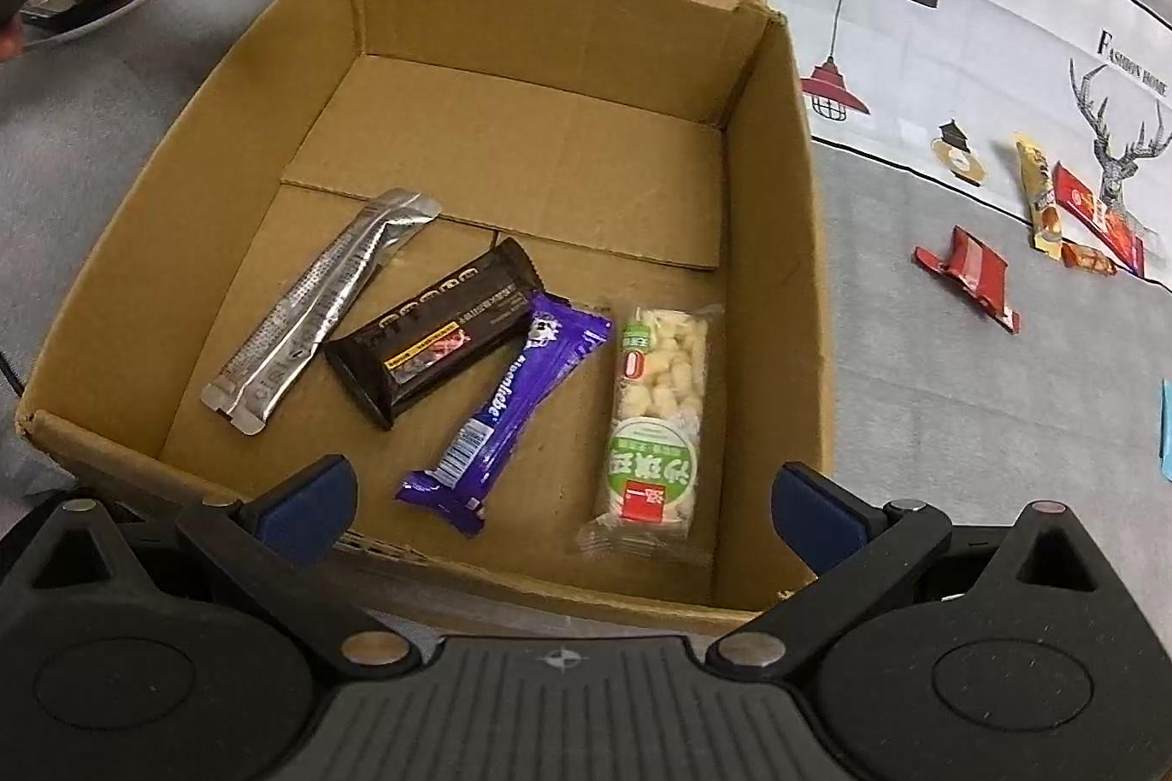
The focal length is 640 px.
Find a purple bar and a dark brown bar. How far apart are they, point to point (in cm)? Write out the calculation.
Purple bar: pixel (503, 408), depth ≈ 27.0 cm
Dark brown bar: pixel (434, 331), depth ≈ 30.0 cm
Gap across the image ≈ 4.8 cm
Depth gap = 30.0 - 27.0 = 3.0 cm
Total distance = √(gap across the image² + depth gap²) = √(4.8² + 3.0²) = 5.7 cm
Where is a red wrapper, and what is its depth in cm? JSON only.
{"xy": [968, 275], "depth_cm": 40.4}
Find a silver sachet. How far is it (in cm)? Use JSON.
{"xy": [315, 314], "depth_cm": 30.4}
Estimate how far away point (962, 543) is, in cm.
7.7
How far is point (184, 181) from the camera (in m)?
0.254
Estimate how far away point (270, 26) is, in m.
0.293
